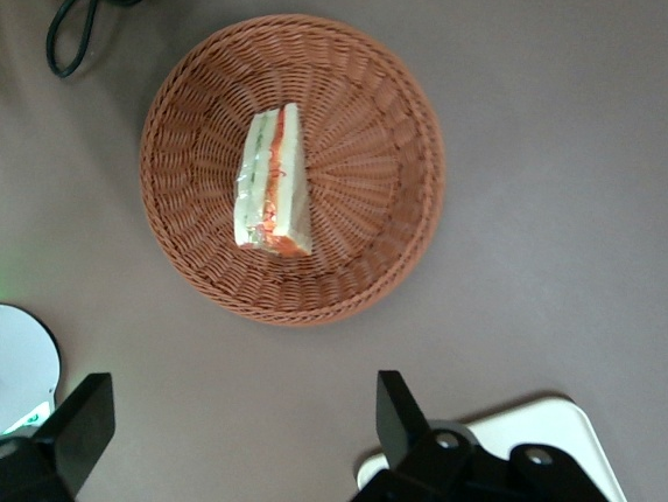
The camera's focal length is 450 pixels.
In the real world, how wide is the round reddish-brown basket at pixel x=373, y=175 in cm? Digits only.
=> 29.3
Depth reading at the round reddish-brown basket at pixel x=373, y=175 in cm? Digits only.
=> 45.6
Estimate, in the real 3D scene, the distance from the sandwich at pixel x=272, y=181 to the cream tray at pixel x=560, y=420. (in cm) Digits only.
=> 40.6
